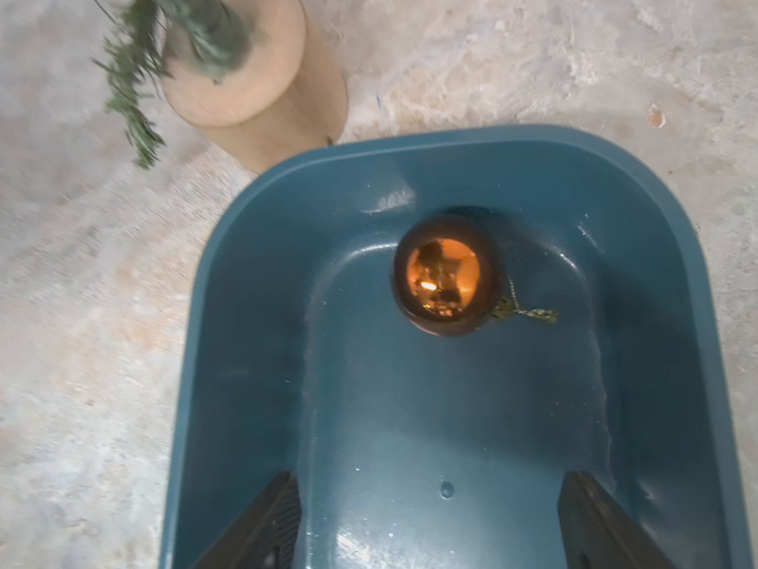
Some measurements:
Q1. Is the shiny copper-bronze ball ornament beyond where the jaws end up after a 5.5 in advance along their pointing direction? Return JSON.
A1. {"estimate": false}

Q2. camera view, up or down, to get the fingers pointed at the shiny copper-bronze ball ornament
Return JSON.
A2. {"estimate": "up"}

